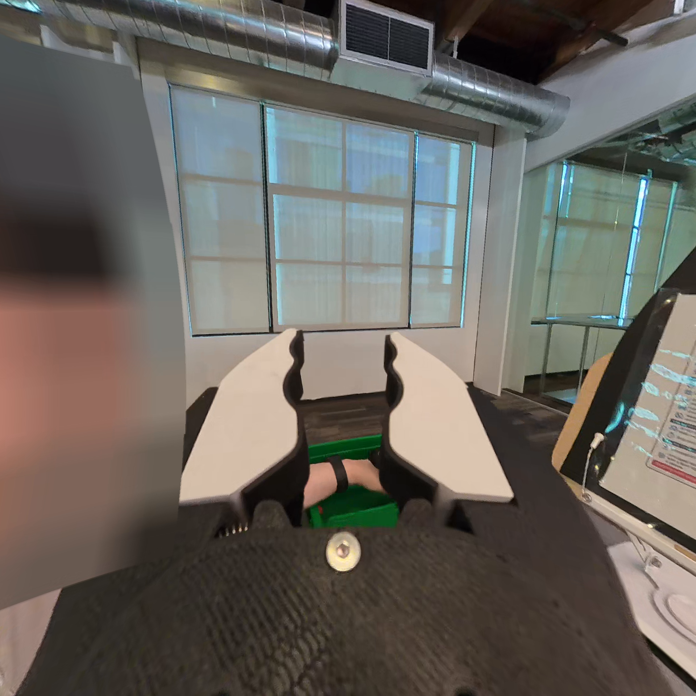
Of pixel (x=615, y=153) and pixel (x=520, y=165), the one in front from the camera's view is pixel (x=520, y=165).
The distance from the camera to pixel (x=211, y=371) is 272 cm.
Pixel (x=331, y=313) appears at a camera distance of 308 cm.
